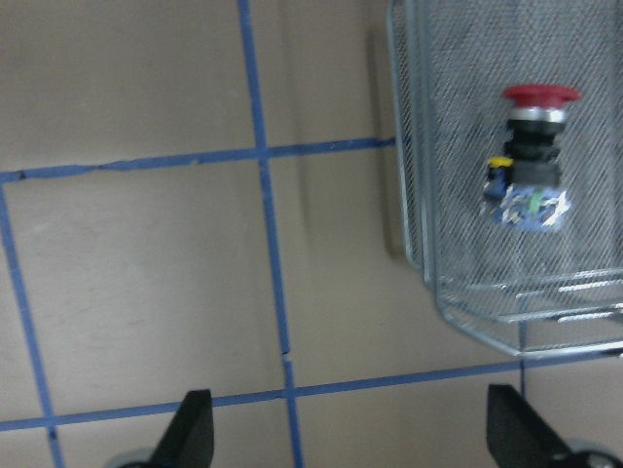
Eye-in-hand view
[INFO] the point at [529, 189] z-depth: 35.8cm
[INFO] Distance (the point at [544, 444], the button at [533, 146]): 30.3cm
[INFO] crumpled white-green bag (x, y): Crumpled white-green bag not visible
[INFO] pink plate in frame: N
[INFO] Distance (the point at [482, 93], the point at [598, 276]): 20.4cm
